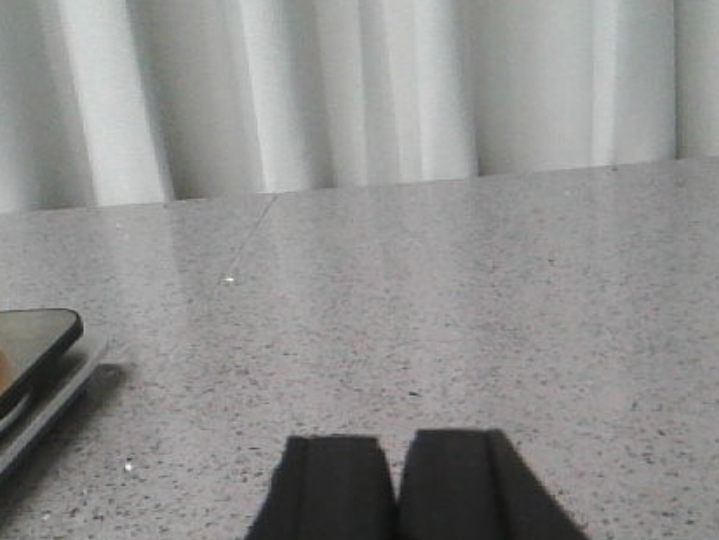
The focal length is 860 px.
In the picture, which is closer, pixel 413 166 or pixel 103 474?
pixel 103 474

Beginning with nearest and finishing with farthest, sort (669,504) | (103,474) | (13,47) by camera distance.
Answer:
(669,504), (103,474), (13,47)

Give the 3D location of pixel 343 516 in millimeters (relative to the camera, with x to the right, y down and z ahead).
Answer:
(-2, 26, 90)

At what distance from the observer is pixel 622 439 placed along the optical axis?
315mm

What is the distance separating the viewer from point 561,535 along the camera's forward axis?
0.275ft

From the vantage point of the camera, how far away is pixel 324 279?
19.85 inches

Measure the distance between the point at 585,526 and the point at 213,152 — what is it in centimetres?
54.3

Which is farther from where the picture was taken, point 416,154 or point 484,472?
point 416,154

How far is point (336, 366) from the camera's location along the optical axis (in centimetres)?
39.7

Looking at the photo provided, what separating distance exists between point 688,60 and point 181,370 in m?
0.485

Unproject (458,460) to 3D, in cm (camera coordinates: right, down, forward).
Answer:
(1.2, 2.3, 10.2)

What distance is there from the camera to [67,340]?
1.223 ft

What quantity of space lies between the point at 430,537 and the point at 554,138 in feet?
2.120

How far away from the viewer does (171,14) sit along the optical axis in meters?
0.702

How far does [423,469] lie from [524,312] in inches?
13.38

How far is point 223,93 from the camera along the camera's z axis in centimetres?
72.4

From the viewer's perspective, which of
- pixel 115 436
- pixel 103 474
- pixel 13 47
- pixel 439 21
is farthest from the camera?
pixel 13 47

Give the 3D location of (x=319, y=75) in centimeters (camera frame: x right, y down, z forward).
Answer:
(-3.3, -16.0, 70.6)

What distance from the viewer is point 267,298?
0.487m

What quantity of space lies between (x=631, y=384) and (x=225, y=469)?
0.167 metres

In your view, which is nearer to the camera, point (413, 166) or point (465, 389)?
point (465, 389)

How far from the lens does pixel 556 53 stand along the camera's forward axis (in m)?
0.679

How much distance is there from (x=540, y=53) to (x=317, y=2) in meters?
0.183
